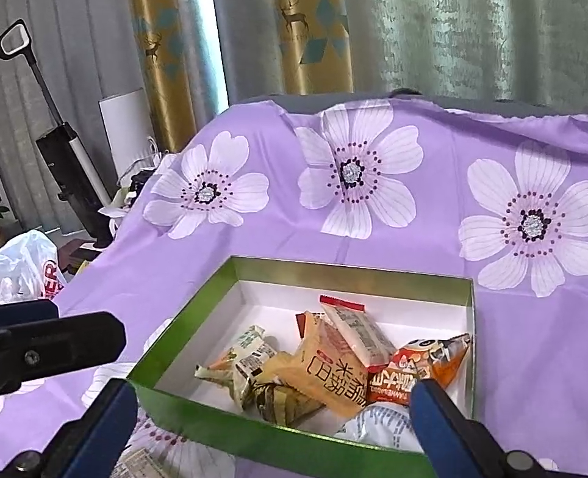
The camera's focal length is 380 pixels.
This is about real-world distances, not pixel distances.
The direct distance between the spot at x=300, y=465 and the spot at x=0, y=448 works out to 327 mm.
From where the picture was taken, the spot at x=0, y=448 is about 262 mm away.
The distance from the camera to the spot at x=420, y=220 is 565 mm.
